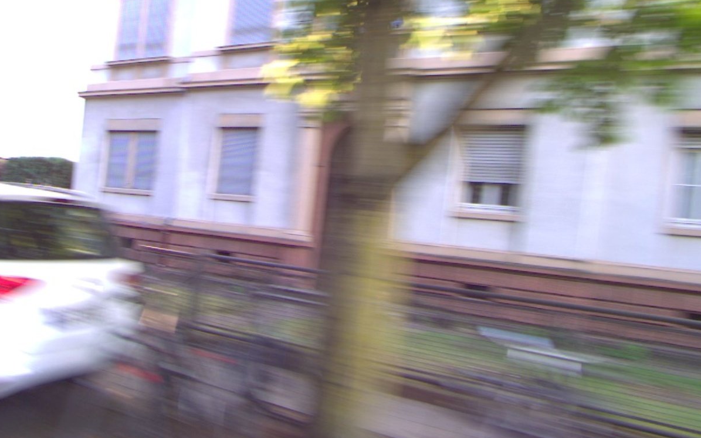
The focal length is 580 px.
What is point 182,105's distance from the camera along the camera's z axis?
15.0m

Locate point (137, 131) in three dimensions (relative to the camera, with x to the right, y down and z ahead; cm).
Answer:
(-588, -235, 1556)

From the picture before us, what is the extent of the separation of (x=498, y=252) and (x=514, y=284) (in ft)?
2.14

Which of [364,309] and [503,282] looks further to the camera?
[503,282]

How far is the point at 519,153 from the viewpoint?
1122cm

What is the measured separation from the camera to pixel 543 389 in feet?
20.7

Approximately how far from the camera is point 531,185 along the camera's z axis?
35.6ft

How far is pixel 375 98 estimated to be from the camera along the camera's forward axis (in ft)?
11.1

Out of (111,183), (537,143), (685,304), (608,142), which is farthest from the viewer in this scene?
(111,183)

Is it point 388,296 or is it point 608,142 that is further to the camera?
point 608,142

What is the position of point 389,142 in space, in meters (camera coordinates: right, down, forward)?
(0.22, -0.44, 3.55)

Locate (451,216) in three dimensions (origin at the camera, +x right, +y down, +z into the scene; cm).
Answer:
(192, -5, 1143)

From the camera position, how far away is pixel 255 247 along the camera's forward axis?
42.9 feet

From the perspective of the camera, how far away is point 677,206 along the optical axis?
1043 cm

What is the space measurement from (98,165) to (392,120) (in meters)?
14.5

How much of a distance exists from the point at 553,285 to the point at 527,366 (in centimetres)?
312

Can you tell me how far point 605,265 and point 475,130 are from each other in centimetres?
772

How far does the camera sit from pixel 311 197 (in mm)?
12846

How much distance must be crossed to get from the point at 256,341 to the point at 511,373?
118 inches

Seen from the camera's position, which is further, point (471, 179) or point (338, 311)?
point (471, 179)

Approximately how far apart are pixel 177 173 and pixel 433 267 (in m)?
7.32

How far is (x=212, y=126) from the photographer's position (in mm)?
14065

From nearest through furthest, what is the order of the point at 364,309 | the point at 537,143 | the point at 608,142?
the point at 364,309 → the point at 608,142 → the point at 537,143
